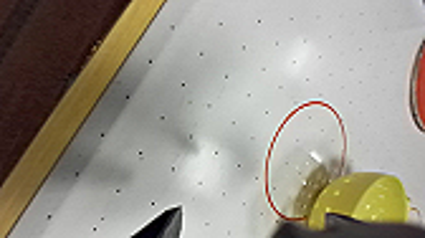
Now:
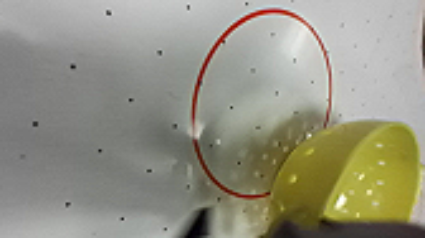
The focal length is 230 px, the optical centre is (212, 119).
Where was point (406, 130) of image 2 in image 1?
[394, 178]
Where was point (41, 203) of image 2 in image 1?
[197, 224]
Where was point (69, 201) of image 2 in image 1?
[208, 222]
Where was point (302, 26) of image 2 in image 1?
[326, 108]
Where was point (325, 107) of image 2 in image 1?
[340, 155]
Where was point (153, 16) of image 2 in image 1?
[252, 119]
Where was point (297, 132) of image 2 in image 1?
[323, 175]
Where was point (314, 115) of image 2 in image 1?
[334, 162]
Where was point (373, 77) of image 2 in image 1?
[372, 131]
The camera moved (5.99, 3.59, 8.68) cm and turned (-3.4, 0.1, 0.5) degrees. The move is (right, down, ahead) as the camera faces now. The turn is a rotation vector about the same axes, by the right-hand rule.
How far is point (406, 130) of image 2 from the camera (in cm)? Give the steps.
In image 1: (394, 178)
Lens distortion: small
With the camera's turn undone = (394, 178) rotated by (3.4, -0.1, -0.5) degrees = (391, 162)
Disparity in y = 162 − 130 = 32 px
Pixels from centre = 162 − 119 = 43 px
Depth = (focal length × move down − pixels from centre × move ahead) ÷ disparity = (230 × 3.59 − 43 × 8.68) ÷ 32 = (825.7 − 373.24) ÷ 32 = 452.46 ÷ 32 = 14.1 cm
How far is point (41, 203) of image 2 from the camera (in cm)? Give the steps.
In image 1: (197, 224)
Lens distortion: small
With the camera's turn undone = (197, 224) rotated by (3.4, -0.1, -0.5) degrees = (198, 208)
Disparity in x = 198 − 41 = 157 px
Pixels from centre = 198 − 212 = -14 px
Depth = (focal length × move right − pixels from centre × move ahead) ÷ disparity = (230 × 5.99 − (-14) × 8.68) ÷ 157 = (1377.7 − (-121.52)) ÷ 157 = 1499.22 ÷ 157 = 9.5 cm
